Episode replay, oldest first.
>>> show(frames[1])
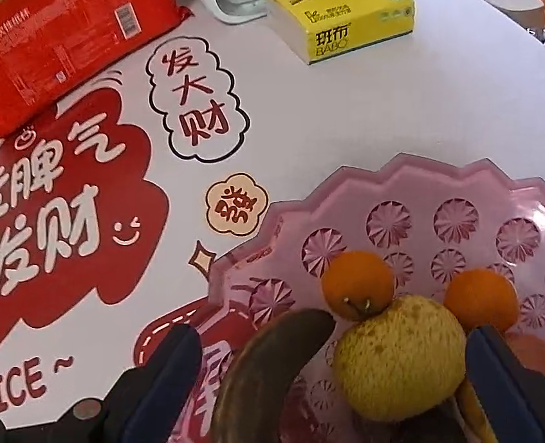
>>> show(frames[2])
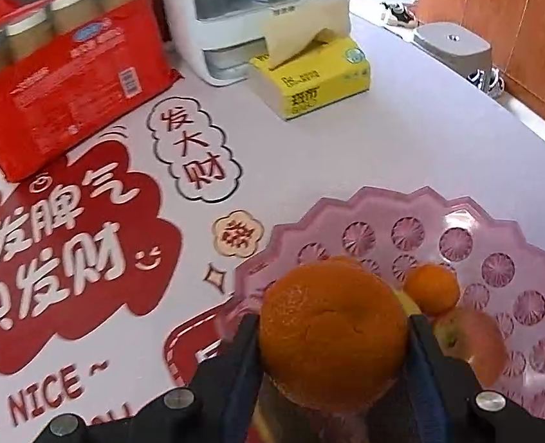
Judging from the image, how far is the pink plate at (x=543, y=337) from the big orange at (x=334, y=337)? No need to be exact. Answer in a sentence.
Measured point to point, the pink plate at (x=543, y=337) and the big orange at (x=334, y=337) are 25 cm apart.
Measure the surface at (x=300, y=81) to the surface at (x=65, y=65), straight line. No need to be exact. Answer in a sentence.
Taking depth into account, the surface at (x=300, y=81) and the surface at (x=65, y=65) are 30 cm apart.
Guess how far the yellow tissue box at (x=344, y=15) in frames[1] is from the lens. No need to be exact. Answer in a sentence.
Looking through the camera, the yellow tissue box at (x=344, y=15) in frames[1] is about 34 cm away.
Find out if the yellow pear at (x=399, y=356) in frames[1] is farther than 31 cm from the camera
no
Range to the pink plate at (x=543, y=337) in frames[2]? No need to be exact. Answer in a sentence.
The pink plate at (x=543, y=337) in frames[2] appears at a camera distance of 25 cm.
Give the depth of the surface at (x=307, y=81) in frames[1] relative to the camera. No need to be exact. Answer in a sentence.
Relative to the camera, the surface at (x=307, y=81) in frames[1] sits at a depth of 37 cm.
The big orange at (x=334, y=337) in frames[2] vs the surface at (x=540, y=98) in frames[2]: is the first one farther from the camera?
no
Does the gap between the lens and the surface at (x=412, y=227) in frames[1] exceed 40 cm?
no
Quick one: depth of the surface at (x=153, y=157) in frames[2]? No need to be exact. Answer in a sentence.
The surface at (x=153, y=157) in frames[2] lies at roughly 47 cm from the camera.
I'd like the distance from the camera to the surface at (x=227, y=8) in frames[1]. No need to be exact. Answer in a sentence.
In camera coordinates, the surface at (x=227, y=8) in frames[1] has a depth of 42 cm.
